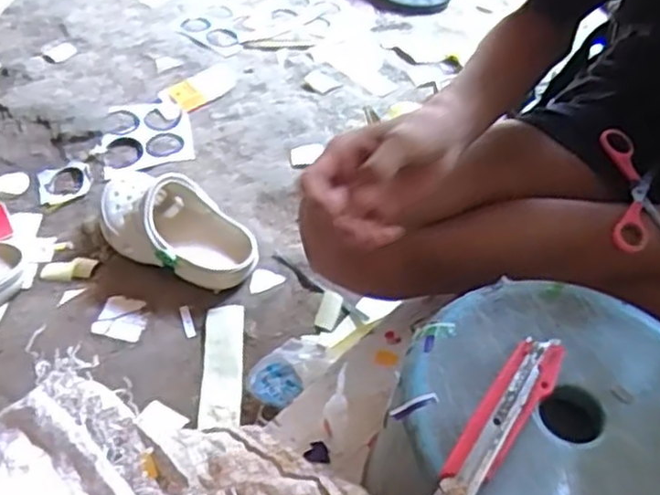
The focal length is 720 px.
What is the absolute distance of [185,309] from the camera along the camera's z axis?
85.6 cm

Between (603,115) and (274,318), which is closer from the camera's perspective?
(603,115)

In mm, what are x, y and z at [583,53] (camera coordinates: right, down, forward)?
(310, -238, 879)

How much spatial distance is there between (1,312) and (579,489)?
0.723m

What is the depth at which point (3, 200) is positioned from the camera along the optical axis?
1.021 meters

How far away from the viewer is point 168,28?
4.040ft

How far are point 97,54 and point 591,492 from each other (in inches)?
40.19

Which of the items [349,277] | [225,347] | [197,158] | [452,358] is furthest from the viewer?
[197,158]

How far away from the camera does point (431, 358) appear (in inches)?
19.87

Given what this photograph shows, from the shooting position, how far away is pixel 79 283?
3.017ft

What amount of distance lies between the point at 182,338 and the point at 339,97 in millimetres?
487

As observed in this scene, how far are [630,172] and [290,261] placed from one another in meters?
0.399

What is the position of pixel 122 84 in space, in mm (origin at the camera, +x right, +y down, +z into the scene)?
(-329, -258, 1132)

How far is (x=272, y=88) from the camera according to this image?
1.143m

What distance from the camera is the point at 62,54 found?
46.02 inches

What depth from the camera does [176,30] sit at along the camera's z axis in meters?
1.229

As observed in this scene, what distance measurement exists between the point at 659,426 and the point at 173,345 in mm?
532

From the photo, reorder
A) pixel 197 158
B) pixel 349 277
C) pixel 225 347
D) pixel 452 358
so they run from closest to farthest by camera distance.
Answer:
pixel 452 358
pixel 349 277
pixel 225 347
pixel 197 158

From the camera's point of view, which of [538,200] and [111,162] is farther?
[111,162]

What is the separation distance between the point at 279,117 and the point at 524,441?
2.341 ft

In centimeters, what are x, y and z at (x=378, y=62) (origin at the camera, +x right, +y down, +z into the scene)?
(8.2, -31.1, 120.4)

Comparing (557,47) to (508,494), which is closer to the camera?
(508,494)

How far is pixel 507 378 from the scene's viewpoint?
49.4cm
